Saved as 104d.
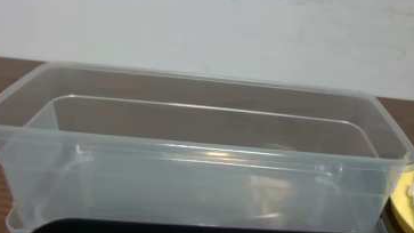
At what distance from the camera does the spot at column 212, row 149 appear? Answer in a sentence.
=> It's 25 cm away.
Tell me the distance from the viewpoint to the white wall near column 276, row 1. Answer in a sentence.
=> The white wall near column 276, row 1 sits about 55 cm away.
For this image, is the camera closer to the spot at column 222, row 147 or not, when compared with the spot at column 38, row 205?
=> yes
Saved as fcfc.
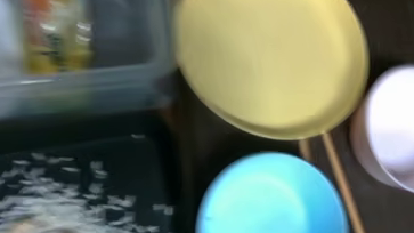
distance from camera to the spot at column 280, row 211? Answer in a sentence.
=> The spot at column 280, row 211 sits about 32 cm away.
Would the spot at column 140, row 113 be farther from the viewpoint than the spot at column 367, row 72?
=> no
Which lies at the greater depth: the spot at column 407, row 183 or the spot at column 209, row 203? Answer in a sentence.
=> The spot at column 407, row 183 is deeper.
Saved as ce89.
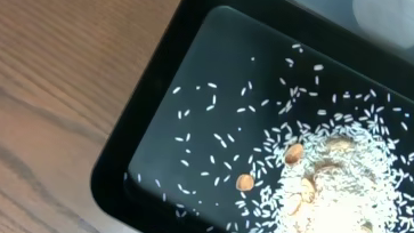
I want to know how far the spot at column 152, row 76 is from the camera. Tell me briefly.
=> Roughly 27 cm.
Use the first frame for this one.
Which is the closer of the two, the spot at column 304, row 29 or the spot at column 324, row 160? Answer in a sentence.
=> It's the spot at column 324, row 160.
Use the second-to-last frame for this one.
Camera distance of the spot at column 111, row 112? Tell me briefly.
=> Roughly 29 cm from the viewpoint.
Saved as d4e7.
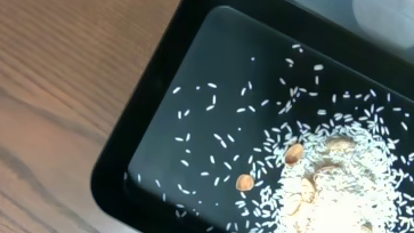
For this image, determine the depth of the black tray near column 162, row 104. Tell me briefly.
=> Roughly 30 cm from the viewpoint.
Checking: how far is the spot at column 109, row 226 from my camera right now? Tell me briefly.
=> About 29 cm.
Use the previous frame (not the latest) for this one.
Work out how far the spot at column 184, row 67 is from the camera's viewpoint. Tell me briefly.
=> About 30 cm from the camera.
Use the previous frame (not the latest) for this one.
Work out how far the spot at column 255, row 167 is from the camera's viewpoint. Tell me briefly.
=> 28 cm, roughly.
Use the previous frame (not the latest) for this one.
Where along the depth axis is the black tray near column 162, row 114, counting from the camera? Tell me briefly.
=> Estimated at 30 cm.
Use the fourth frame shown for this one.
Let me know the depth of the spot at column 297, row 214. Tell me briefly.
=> Around 27 cm.
